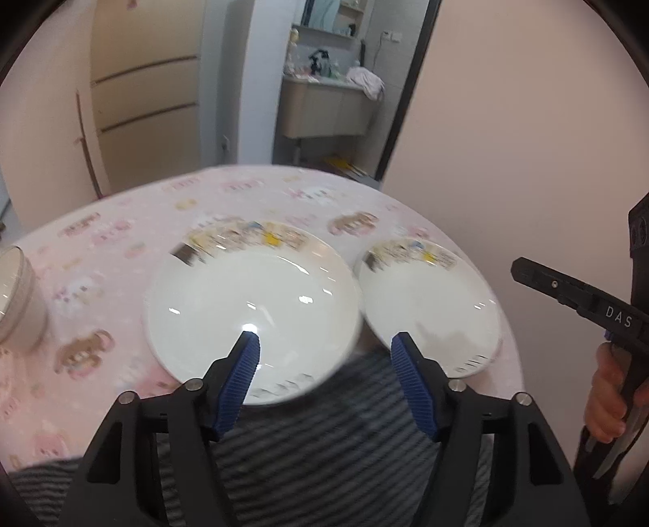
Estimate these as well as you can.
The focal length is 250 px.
Of point (179, 262) and point (155, 228), nearest the camera position is point (179, 262).
When point (152, 120) and point (276, 104) are compared by camera distance, the farther is point (276, 104).
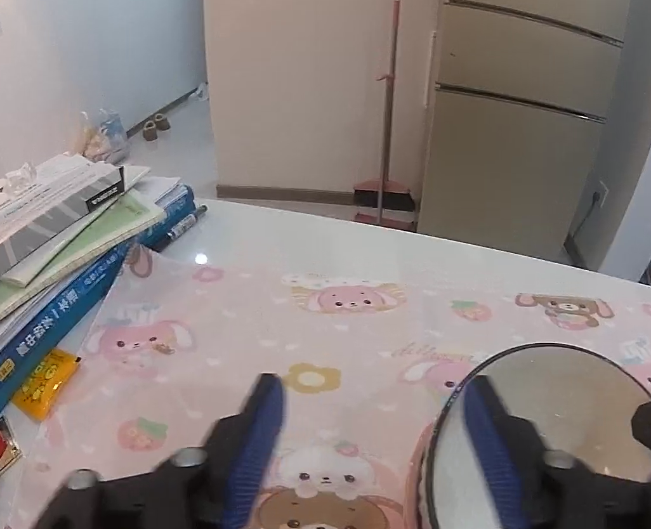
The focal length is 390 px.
Of point (127, 370) and point (267, 225), nearest the camera position is point (127, 370).
When point (356, 216) and point (617, 499) are compared by camera distance, the farther is point (356, 216).
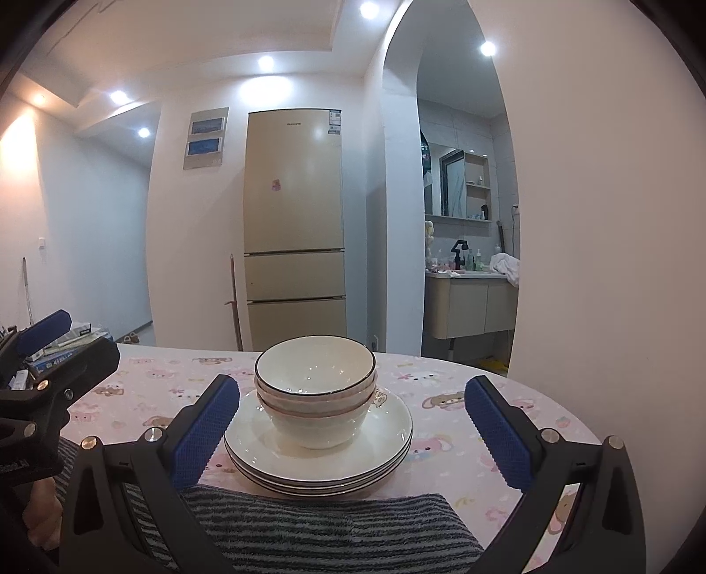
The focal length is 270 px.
Of point (171, 439) and point (457, 137), nearest the camera position is point (171, 439).
When point (196, 329) and point (514, 145) are compared by camera distance, the farther is point (196, 329).
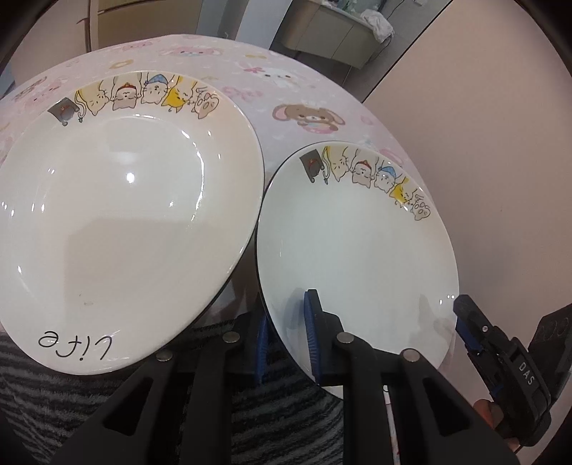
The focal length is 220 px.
Of point (309, 105) and point (382, 273), nearest the camera position is point (382, 273).
When point (122, 167) and point (449, 119) are compared by camera distance, the farther is point (449, 119).
